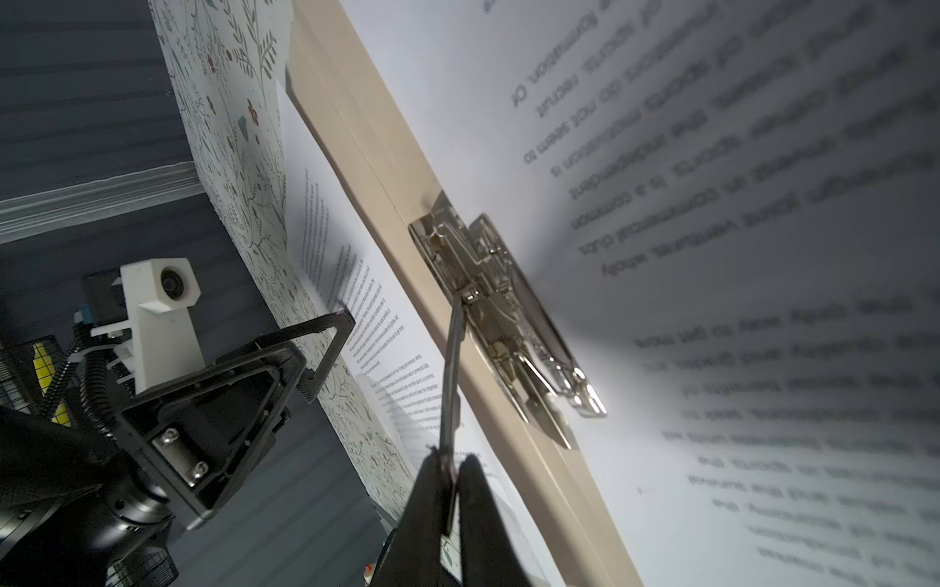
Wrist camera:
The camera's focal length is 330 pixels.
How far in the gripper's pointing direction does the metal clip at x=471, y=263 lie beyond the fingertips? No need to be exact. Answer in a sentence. I'd say 48 mm.
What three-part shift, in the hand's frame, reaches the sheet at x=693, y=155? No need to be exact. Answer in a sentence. You'd move 46 mm right, 80 mm up and 3 mm forward.
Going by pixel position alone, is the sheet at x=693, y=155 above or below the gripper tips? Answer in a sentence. The sheet at x=693, y=155 appears above the gripper tips in the picture.
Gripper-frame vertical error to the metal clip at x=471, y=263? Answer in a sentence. The TCP, moving up or down in the tool frame to center on the metal clip at x=471, y=263, needs to go 41 mm up.
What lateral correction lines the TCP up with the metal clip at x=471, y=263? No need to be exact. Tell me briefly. Roughly 8 mm right.
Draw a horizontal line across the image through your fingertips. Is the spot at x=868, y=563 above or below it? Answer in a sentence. In the image, the spot at x=868, y=563 is below the fingertips.
